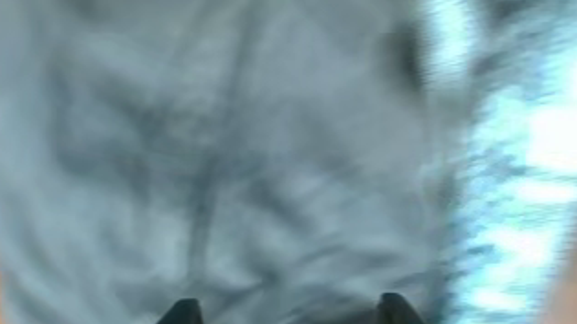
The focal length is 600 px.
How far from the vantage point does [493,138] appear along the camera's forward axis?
25.3 centimetres

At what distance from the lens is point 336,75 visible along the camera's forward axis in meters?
0.268

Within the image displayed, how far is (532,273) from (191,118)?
0.174m

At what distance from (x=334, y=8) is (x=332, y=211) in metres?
0.095

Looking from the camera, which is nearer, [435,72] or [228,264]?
[435,72]

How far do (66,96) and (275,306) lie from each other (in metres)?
0.159

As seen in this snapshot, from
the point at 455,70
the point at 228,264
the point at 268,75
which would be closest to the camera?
the point at 455,70

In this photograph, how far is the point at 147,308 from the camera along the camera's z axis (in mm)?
338

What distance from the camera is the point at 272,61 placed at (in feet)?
0.906

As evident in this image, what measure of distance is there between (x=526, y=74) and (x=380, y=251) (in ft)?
0.340

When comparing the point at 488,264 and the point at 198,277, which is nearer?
the point at 488,264

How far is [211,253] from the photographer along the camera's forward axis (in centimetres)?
31.4

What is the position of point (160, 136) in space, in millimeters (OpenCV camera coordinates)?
(-66, -14, 307)

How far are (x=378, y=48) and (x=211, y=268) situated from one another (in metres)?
0.144

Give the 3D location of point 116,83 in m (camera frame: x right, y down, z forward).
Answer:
(-0.090, -0.041, 0.308)

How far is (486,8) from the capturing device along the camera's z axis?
24.0cm

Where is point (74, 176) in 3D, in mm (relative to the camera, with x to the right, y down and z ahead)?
(-120, 8, 332)

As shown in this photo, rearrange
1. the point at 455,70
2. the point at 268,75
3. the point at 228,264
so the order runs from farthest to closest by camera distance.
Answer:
1. the point at 228,264
2. the point at 268,75
3. the point at 455,70

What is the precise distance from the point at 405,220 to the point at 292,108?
0.241ft

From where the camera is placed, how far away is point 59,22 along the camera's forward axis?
310 mm

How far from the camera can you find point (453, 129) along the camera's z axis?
25.7 cm

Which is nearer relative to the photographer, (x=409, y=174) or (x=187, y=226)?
(x=409, y=174)

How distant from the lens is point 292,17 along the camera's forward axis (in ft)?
0.879
